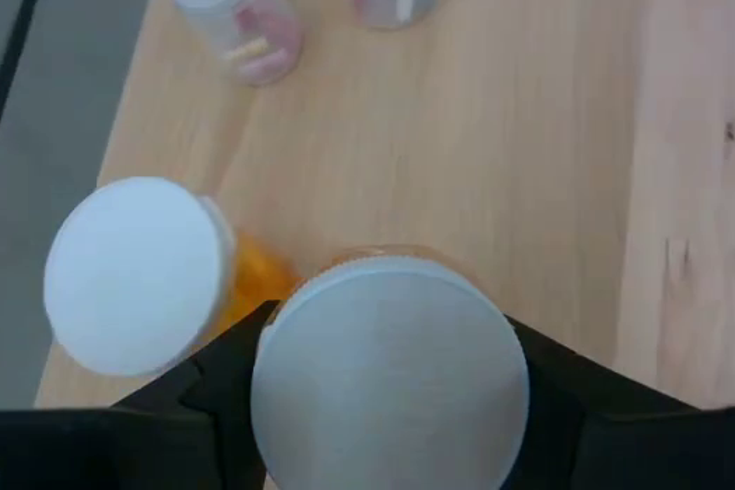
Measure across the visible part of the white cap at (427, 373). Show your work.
Physical size ≈ 4.3 cm
Opposite edges: (254, 373), (527, 373)
Apparent size = 527 - 254 = 273 px
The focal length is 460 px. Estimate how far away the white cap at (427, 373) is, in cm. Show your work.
Distance from the camera = focal length × physical size / apparent size = 460 × 4.3 / 273 = 7.2 cm
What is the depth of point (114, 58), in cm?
133.5
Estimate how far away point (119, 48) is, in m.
1.34
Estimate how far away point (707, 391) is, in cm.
24.7
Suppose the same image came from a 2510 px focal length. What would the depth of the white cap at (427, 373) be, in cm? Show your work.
Distance from the camera = focal length × physical size / apparent size = 2510 × 4.3 / 273 = 39.5 cm
